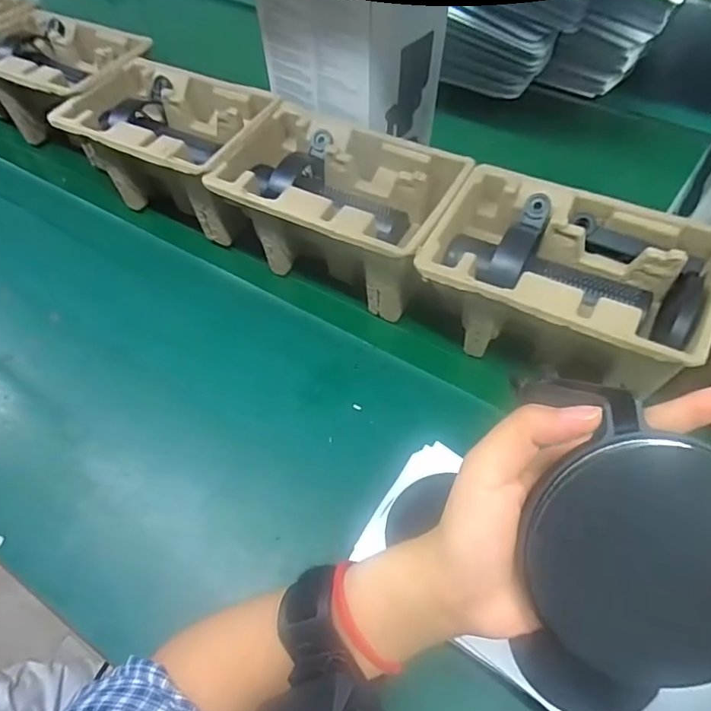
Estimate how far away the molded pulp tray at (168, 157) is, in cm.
61.3
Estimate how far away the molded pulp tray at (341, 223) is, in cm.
53.8
